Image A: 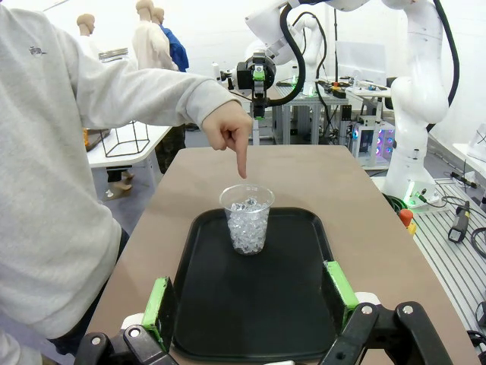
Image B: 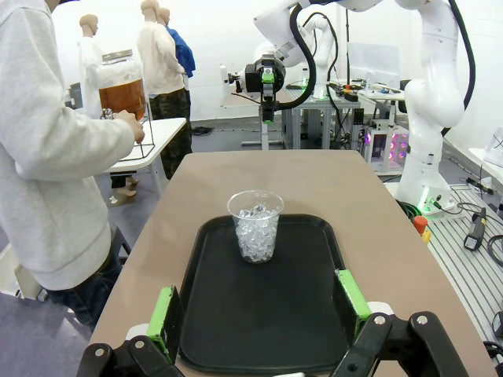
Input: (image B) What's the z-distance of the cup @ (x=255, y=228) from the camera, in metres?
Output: 0.433 m
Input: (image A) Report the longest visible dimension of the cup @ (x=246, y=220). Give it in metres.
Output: 0.120 m
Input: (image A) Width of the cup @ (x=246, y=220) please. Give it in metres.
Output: 0.072 m
